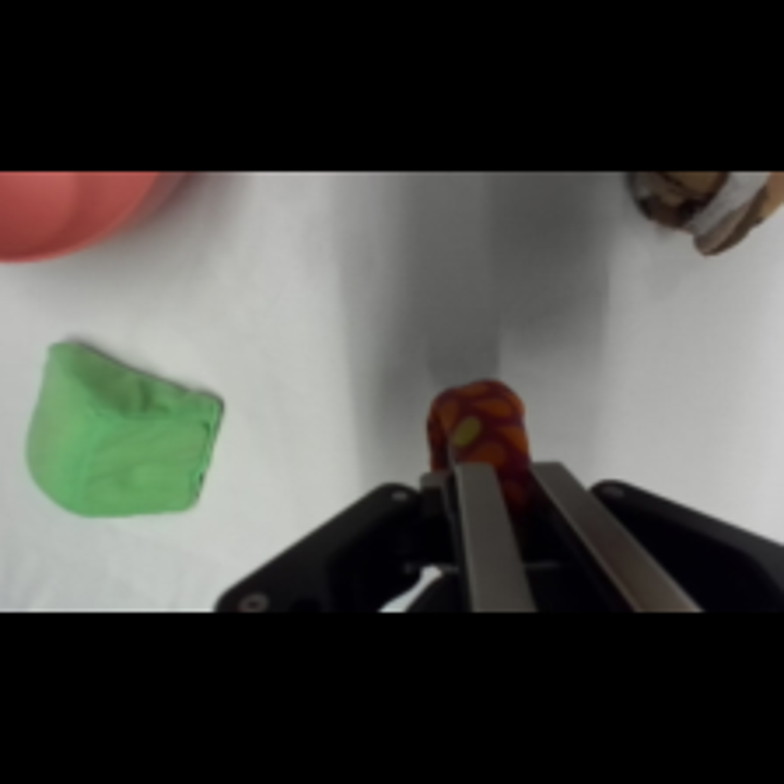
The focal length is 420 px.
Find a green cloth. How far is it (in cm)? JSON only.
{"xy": [106, 439], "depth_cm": 21.1}
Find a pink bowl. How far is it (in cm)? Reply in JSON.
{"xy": [43, 215], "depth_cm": 19.7}
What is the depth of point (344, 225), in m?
0.214
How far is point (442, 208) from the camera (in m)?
0.210
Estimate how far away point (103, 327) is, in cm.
23.6
